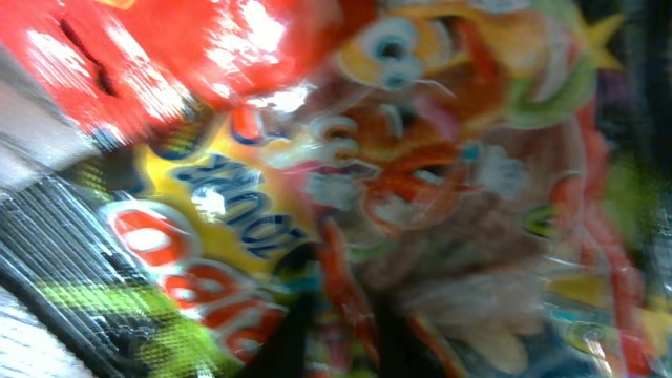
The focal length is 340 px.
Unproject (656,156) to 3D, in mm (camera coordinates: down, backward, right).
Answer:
(-8, -83, 78)

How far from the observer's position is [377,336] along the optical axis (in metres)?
0.090

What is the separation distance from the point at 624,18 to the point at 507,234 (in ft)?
0.176

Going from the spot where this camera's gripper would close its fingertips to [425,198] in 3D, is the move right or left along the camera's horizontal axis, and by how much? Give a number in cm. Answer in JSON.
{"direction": "right", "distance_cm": 2.2}

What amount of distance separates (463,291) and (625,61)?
0.065 meters

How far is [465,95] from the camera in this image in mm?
75

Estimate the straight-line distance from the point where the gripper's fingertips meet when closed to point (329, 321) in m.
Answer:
0.006

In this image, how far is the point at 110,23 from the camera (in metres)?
0.071

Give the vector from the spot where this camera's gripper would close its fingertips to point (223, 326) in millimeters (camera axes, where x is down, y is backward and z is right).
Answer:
(3, 5, -30)

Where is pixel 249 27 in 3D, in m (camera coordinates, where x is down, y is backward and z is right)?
(-0.033, -0.069, -0.018)

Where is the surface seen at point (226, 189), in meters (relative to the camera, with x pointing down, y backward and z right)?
(0.000, -0.079, -0.026)

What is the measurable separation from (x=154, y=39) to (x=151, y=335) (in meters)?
0.074

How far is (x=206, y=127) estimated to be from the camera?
76 millimetres

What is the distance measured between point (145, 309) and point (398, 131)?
0.257 feet

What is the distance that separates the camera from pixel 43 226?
3.19 inches

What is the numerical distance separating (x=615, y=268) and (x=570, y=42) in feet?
0.195

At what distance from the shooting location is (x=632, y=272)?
0.293 feet

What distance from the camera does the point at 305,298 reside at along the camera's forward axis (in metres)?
0.088

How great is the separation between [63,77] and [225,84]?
0.036m

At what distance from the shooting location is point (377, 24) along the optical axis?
2.72 inches

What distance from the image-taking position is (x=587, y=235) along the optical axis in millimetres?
86
